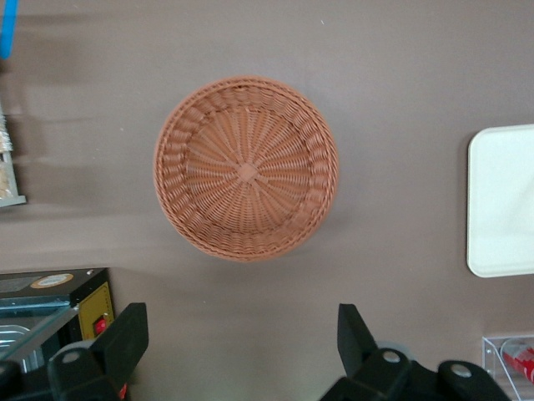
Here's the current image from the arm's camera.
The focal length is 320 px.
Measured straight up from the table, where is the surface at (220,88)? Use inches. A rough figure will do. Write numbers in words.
Two inches.
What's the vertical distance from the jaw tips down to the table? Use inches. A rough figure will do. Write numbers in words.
Sixteen inches.
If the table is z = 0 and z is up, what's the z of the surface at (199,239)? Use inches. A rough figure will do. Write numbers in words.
Two inches.
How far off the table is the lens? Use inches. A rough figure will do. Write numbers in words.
Twenty-two inches.
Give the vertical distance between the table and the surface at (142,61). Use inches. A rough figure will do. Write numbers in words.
Zero inches.
